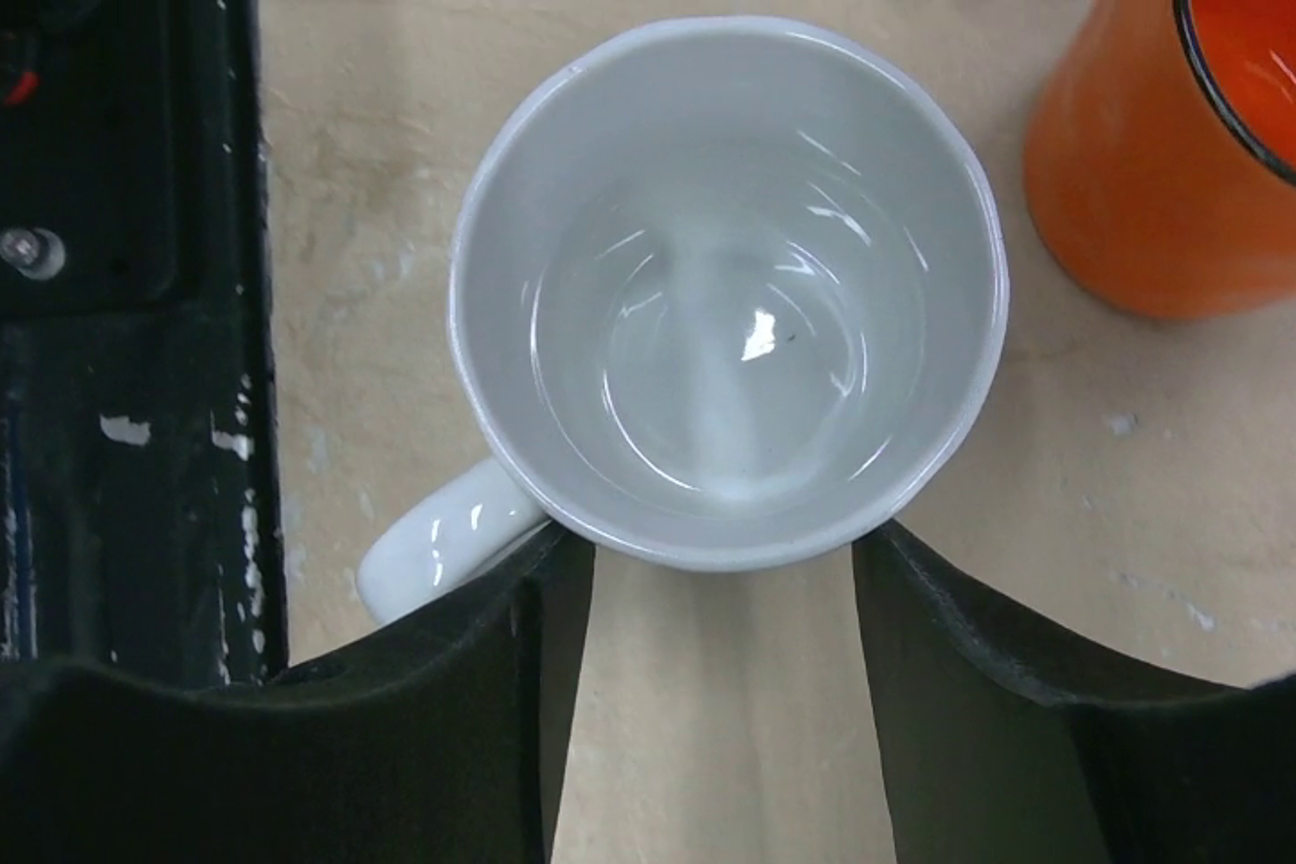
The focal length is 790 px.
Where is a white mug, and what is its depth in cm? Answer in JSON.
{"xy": [728, 288], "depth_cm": 15.2}
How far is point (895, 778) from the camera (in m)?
0.11
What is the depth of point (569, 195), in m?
0.13
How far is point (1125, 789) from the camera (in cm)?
5.3
